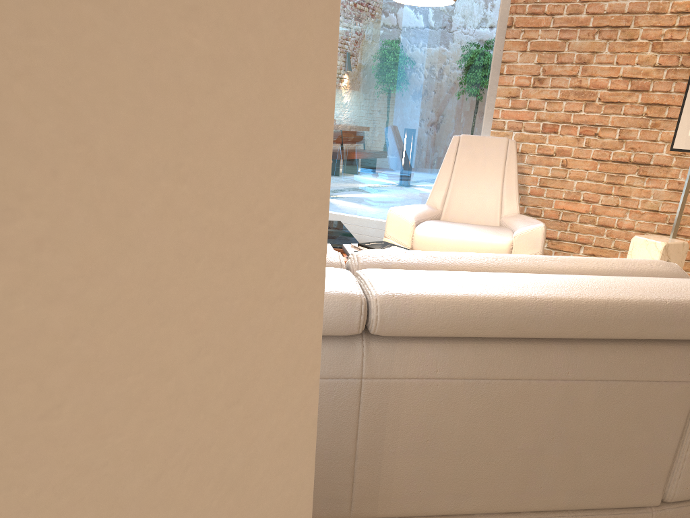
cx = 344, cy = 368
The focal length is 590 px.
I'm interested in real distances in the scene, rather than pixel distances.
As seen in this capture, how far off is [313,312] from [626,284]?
899mm

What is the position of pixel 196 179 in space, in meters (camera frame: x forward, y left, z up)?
(0.49, 0.12, 0.16)

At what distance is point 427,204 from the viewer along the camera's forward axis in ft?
13.9

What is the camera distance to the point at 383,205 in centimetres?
519

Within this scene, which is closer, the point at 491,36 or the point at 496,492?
the point at 496,492

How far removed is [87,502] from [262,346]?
0.77 feet

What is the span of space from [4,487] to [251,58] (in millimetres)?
396

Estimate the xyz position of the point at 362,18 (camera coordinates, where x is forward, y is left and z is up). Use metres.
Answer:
(4.79, -0.14, 2.85)

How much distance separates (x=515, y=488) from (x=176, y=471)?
3.27ft

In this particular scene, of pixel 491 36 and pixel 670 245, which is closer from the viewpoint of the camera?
pixel 670 245

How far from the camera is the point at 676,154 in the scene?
153 inches

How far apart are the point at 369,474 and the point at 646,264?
90cm

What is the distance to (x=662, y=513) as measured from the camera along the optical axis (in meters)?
1.47

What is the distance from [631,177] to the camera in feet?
13.3

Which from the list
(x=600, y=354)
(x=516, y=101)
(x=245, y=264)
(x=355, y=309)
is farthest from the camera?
(x=516, y=101)

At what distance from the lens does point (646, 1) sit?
3725mm

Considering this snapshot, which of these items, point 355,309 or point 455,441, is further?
point 455,441

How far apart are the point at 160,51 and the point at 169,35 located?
15 millimetres

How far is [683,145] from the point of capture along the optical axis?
3832 mm

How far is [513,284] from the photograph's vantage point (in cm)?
124

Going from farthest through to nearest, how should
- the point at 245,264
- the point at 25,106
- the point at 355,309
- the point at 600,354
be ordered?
the point at 600,354, the point at 355,309, the point at 245,264, the point at 25,106

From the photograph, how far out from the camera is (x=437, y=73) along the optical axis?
15.1ft

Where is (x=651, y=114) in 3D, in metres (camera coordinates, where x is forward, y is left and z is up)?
(3.89, -2.03, 1.68)
